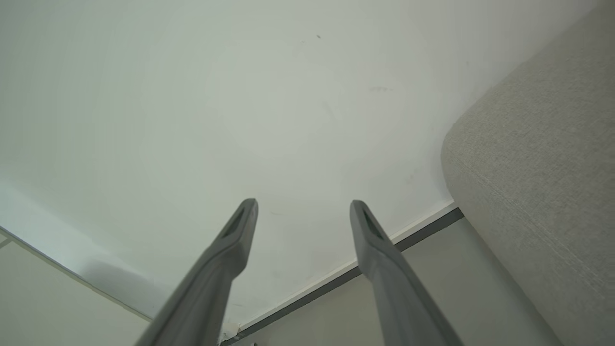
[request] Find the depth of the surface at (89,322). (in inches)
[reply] approx. 27.6 inches
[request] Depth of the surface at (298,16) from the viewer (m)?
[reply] approx. 0.453 meters
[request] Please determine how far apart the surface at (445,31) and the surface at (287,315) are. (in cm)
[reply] approx. 104.0 centimeters
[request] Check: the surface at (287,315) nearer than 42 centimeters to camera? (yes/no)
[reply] no
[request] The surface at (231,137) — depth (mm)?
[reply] approx. 597 millimeters
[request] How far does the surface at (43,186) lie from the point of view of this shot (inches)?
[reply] approx. 29.0 inches
